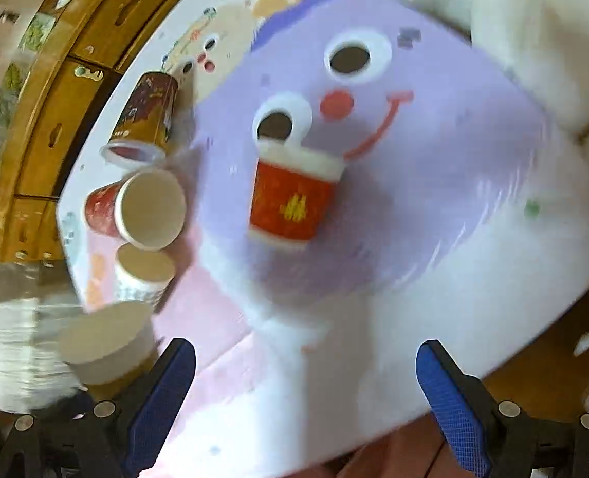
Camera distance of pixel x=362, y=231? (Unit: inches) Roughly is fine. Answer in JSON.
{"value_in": 10}
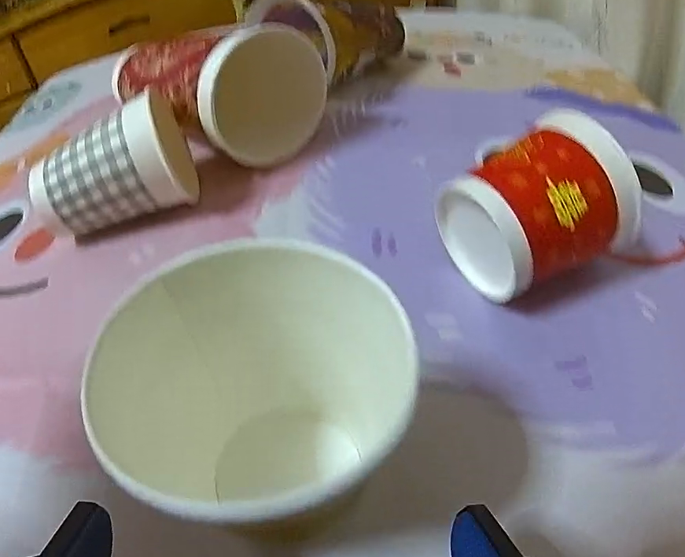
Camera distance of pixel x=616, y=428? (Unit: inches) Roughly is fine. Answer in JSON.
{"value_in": 7}
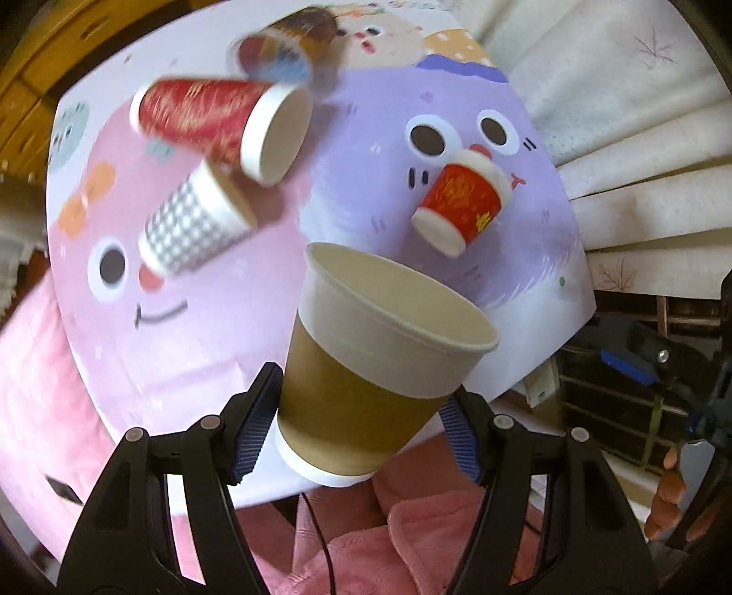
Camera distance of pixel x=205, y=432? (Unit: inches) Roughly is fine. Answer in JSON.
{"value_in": 3}
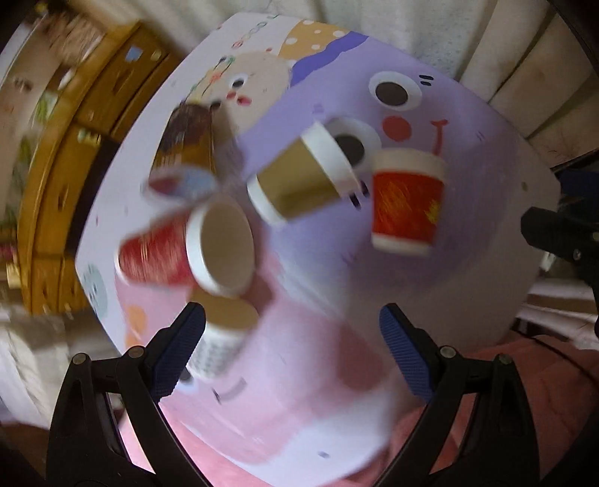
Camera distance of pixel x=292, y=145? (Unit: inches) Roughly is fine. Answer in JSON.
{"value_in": 7}
